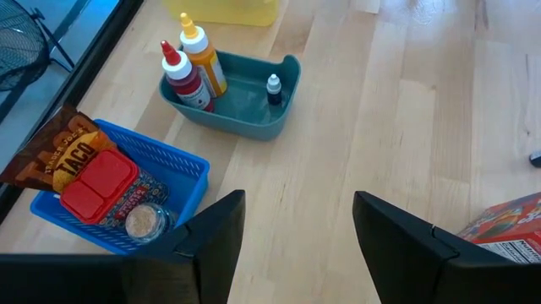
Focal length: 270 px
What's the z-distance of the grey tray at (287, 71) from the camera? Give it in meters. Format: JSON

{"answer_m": 0.338}

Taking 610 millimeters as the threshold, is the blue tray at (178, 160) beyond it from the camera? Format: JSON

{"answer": false}

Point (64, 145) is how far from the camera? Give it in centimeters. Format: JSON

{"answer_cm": 24.8}

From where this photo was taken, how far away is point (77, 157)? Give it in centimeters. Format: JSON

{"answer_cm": 26.3}

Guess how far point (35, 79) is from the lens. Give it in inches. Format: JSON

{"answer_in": 57.2}

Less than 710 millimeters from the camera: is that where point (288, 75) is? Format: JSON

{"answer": true}

